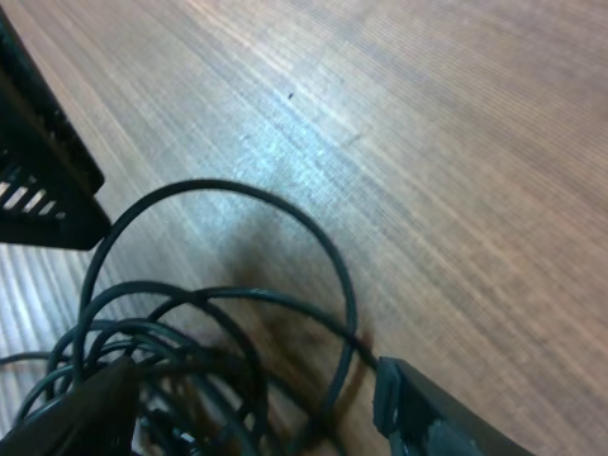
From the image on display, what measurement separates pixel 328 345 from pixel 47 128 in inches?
5.36

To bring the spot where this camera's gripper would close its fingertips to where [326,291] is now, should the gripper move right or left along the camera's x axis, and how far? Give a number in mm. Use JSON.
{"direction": "right", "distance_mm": 19}

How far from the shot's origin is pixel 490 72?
20.8 cm

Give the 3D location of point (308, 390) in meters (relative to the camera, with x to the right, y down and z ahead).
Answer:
(0.001, 0.063, 0.159)

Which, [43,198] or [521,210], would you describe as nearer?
[43,198]

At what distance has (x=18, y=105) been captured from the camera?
3.97 inches

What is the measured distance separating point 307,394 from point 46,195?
4.58 inches

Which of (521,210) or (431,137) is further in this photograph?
(431,137)

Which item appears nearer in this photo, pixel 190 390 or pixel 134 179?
pixel 190 390

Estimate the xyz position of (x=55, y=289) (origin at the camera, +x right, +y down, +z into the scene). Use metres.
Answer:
(-0.129, 0.032, 0.200)

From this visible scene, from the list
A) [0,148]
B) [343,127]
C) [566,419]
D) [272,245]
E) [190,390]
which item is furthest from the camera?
[343,127]

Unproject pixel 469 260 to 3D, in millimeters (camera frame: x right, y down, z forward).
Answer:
(65, 13, 171)

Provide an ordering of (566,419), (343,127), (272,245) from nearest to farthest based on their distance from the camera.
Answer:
(566,419)
(272,245)
(343,127)

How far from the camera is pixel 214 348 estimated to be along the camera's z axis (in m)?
0.172

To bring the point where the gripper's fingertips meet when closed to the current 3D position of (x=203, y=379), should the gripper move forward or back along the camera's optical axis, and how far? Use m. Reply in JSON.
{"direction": "forward", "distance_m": 0.065}

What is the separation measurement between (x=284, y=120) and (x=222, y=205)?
0.057 meters

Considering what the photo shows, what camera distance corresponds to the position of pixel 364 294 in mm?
172

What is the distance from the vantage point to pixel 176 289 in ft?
0.588

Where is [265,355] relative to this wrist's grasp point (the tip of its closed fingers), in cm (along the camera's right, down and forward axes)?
(-0.6, 1.7, 7.3)

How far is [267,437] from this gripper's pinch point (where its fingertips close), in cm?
7.5

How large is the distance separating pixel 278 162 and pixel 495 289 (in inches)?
4.41

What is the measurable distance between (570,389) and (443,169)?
0.096m

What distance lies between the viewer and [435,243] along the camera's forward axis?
0.577 ft

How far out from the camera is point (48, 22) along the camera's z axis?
0.310 m

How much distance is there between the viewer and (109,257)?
0.202m

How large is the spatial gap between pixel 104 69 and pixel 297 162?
0.167m

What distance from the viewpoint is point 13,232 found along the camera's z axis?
0.393 ft
